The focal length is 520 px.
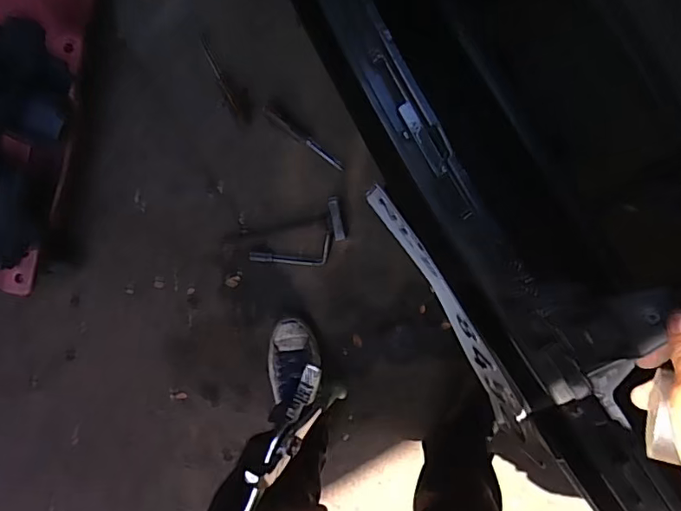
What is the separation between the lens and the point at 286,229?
1101 mm

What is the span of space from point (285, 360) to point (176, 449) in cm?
32.3

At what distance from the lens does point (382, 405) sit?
110.0 centimetres

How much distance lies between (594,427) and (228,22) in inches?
37.30

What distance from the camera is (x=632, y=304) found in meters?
0.360

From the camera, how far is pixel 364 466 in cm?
111.8

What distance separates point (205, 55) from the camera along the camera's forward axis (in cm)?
105.4

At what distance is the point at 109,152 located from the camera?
1077 millimetres

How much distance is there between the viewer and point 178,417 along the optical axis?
1120mm

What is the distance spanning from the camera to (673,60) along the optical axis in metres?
0.462

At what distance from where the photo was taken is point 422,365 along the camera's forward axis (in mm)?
1102

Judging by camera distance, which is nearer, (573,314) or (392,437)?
(573,314)

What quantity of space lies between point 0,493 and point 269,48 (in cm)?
112.5

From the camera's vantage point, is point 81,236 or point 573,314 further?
point 81,236

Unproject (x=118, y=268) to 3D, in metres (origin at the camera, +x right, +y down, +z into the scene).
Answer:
(-0.473, 0.027, 1.102)

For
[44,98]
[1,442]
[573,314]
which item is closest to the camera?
[573,314]

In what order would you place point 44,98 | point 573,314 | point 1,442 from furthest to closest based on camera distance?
point 1,442
point 44,98
point 573,314

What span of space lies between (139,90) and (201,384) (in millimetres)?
634

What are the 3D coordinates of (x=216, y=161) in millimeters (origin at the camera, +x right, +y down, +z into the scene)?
(-263, -199, 1095)

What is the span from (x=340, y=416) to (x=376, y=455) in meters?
0.121

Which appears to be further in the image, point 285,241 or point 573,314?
point 285,241

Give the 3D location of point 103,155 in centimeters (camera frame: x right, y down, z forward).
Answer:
(-49.2, -20.8, 107.6)

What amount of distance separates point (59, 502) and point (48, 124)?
0.825 metres
